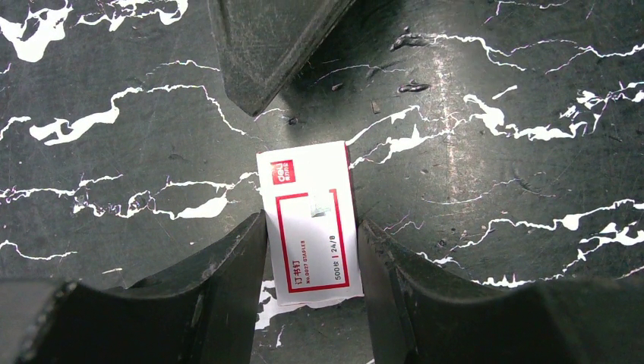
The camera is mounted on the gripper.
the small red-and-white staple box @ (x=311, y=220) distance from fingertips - 0.007 metres
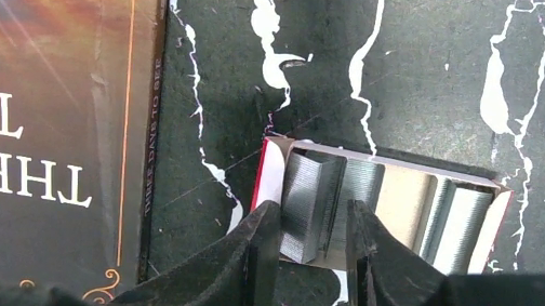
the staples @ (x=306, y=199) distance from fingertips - 0.005 metres
